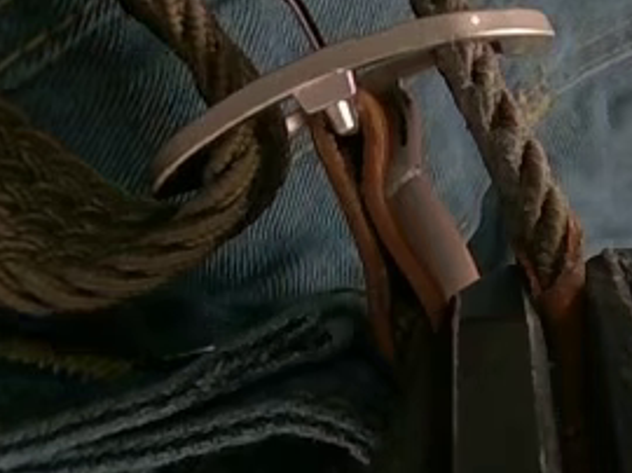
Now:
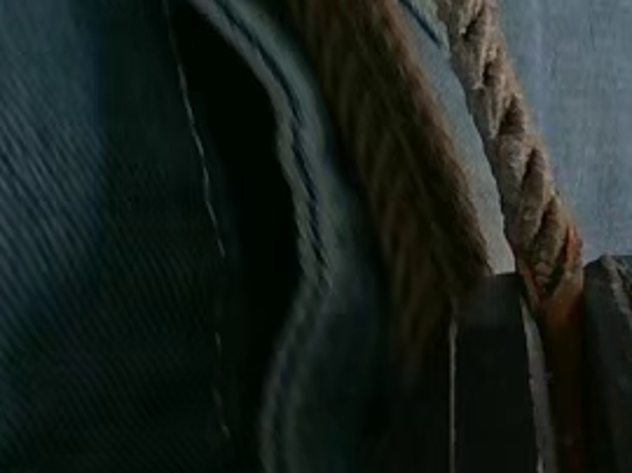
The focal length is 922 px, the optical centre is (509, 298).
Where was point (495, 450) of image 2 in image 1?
on the gripper
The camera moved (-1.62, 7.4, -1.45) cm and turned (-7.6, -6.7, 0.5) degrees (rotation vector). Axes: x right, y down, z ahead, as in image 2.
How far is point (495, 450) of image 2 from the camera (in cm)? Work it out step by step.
Same point in image 1: it moves with the camera, so can't triangulate
Estimated depth ≈ 6.6 cm
